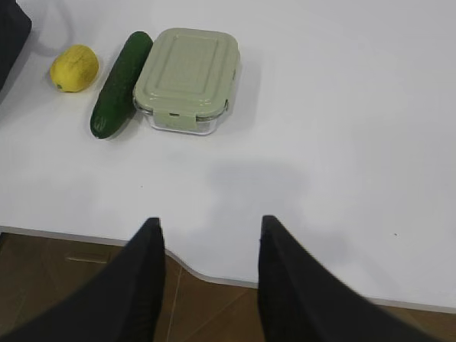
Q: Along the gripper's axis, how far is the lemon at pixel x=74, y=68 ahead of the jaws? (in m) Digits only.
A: 0.374
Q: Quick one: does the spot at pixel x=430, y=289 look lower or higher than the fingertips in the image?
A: lower
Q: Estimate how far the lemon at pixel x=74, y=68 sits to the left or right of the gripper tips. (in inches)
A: 6.2 left
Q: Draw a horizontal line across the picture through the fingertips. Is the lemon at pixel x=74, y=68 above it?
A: yes
